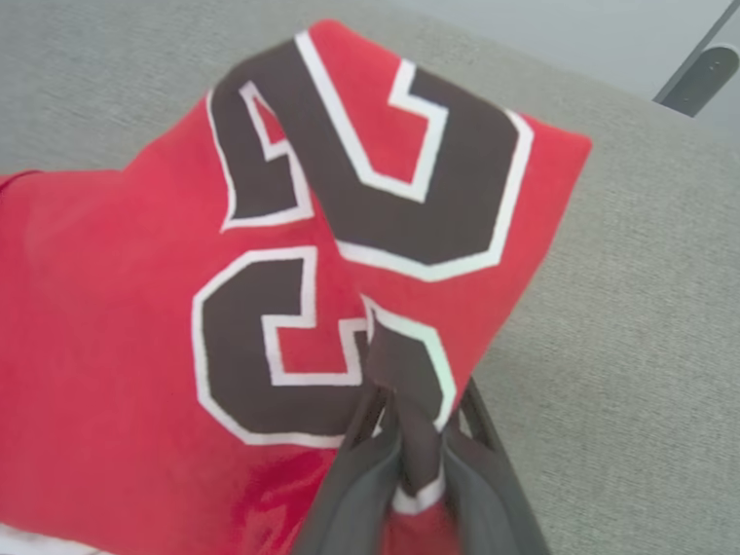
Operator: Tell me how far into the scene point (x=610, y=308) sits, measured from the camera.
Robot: 23.2cm or so.
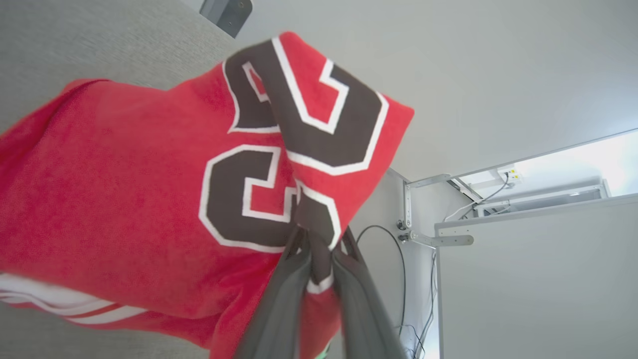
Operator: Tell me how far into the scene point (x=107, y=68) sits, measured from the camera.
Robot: 19.6cm or so.
